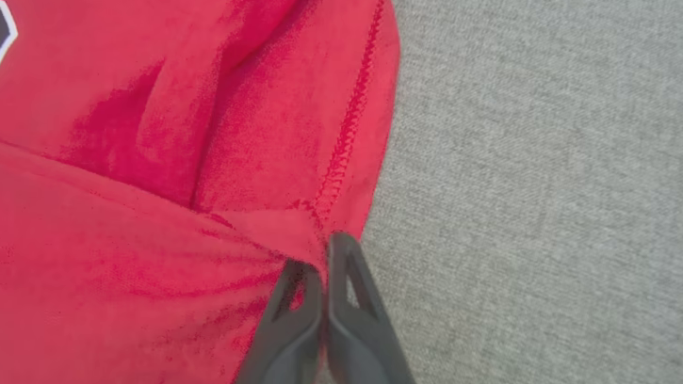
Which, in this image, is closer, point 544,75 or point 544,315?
point 544,315

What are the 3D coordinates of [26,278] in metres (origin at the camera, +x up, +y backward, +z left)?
(-0.024, -0.122, 0.087)

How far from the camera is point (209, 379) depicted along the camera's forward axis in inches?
4.45

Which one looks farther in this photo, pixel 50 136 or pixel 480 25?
pixel 480 25

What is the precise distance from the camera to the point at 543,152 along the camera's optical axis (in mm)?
143

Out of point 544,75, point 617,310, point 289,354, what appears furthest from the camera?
point 544,75

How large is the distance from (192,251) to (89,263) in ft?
0.098

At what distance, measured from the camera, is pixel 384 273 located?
0.134 m

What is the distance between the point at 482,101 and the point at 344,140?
47 millimetres

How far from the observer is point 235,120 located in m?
0.144

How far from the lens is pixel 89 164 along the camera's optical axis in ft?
0.445

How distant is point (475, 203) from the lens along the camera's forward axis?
0.456ft

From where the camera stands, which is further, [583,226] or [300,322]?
[583,226]

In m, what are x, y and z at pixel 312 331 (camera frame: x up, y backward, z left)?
(-0.023, -0.076, 0.005)

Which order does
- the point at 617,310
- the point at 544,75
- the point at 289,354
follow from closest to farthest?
the point at 289,354
the point at 617,310
the point at 544,75

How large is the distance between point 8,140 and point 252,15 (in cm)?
8.6

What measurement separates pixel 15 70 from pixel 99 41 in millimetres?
30

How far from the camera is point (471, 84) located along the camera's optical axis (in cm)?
15.0

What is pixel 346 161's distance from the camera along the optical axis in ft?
0.441

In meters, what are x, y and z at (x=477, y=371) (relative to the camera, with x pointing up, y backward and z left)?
(-0.049, -0.126, -0.036)

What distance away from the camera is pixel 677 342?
0.126 metres

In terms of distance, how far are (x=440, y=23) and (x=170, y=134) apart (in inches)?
3.74
